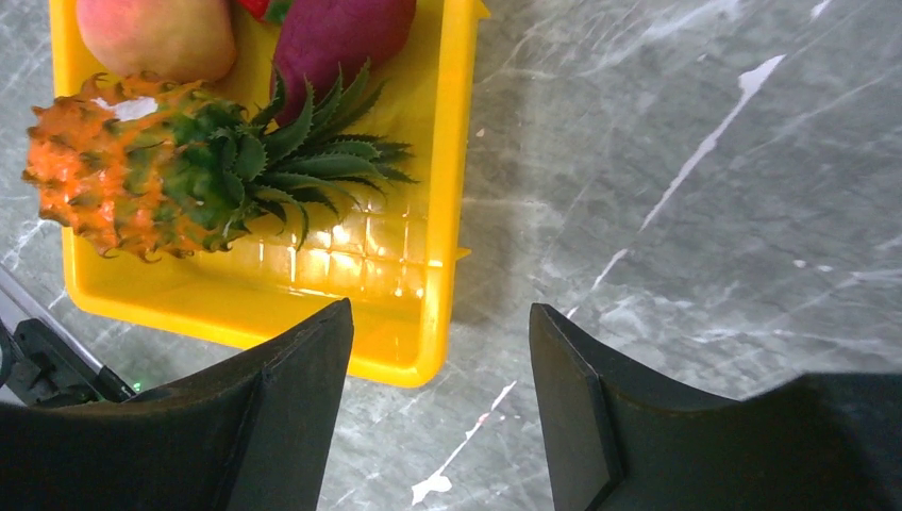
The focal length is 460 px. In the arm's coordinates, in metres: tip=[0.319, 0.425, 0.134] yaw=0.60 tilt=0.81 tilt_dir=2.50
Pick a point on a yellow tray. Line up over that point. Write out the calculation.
Yellow tray: pixel (266, 309)
Going straight down, the gripper lands at: (519, 263)
Error right in the picture ≈ -0.150 m
Error up in the picture ≈ -0.030 m
Picture right, in the arm's axes = (cos(yaw), sin(yaw)) = (cos(0.60), sin(0.60)) = (0.825, 0.565)
Picture up, in the arm's axes = (-sin(yaw), cos(yaw)) = (-0.565, 0.825)
Move = error right · picture right + error up · picture up = -0.150 · (0.825, 0.565) + (-0.030) · (-0.565, 0.825) = (-0.107, -0.109) m
Target = tip + move = (0.319, 0.425) + (-0.107, -0.109) = (0.212, 0.316) m
Length of the move = √((-0.107)² + (-0.109)²) = 0.153 m
Lined up before moving (within 0.02 m)? 0.153 ≥ 0.02, so no
